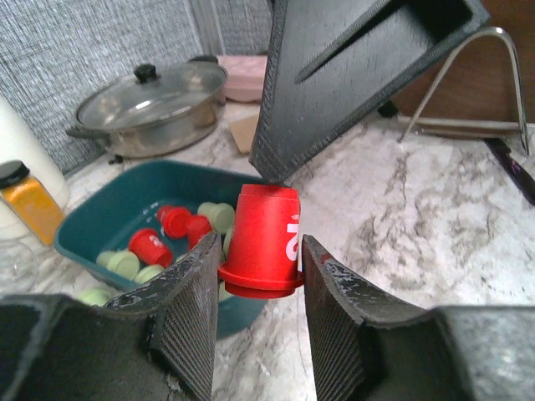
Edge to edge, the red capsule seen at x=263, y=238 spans 1.2 inches.
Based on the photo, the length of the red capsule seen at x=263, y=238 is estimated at 1.9 inches.
